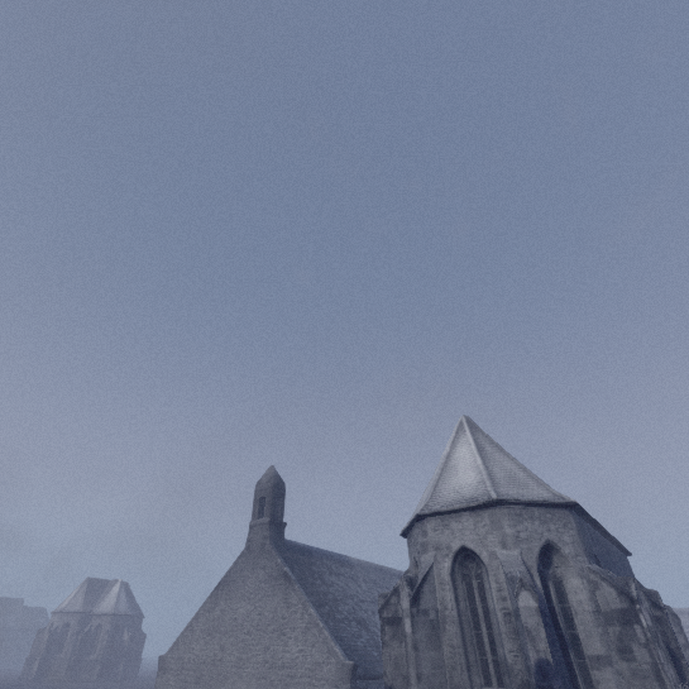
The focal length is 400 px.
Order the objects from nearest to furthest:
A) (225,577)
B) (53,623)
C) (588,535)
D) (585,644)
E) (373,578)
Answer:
(585,644), (588,535), (225,577), (373,578), (53,623)

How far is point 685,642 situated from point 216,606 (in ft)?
73.7

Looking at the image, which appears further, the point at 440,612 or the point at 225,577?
the point at 225,577

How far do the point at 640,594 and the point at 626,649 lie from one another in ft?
4.82

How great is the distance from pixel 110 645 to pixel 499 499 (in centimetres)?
6894

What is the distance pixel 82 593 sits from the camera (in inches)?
2318

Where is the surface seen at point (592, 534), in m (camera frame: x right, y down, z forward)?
(9.05, 7.21, 15.51)

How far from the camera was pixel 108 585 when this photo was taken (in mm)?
62180

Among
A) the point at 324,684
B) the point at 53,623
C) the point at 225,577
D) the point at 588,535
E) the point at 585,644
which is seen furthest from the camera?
the point at 53,623

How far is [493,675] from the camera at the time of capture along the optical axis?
11.9 meters

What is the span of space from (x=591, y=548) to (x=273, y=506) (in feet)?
54.3

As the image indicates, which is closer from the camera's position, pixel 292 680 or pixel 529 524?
pixel 529 524

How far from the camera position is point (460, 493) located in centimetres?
1488

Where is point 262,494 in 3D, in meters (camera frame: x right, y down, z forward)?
(-5.24, 9.82, 25.18)

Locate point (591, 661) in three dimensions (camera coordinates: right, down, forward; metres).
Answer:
(6.85, 9.06, 11.83)

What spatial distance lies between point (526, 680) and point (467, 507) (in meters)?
4.51

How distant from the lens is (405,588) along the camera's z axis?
43.0 feet

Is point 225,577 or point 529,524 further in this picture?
point 225,577

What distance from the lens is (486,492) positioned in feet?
46.8

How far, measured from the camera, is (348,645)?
1875cm

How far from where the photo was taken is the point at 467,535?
13.8m

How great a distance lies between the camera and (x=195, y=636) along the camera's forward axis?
22.5 meters

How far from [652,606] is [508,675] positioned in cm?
605
